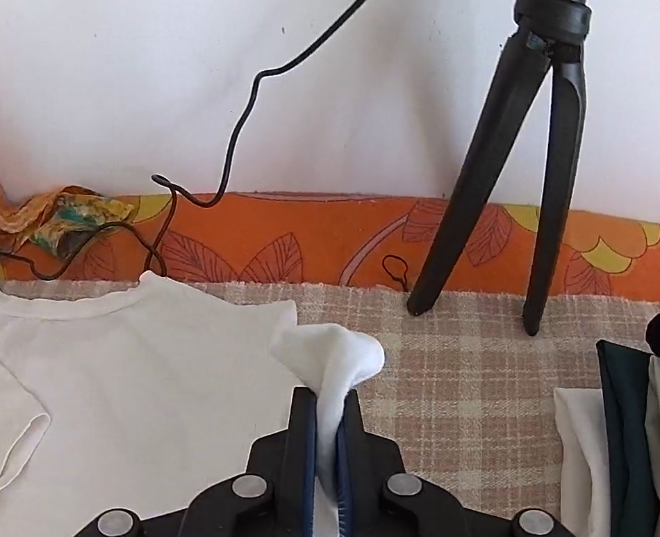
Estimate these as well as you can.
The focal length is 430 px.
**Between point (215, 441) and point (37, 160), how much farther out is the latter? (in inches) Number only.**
1.8

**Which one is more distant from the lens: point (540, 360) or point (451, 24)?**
point (540, 360)

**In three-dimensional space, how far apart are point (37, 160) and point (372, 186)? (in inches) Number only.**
9.2

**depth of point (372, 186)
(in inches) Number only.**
10.1

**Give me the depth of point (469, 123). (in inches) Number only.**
8.3

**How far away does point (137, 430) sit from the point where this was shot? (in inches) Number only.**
7.9

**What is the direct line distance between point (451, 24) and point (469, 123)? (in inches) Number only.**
2.3

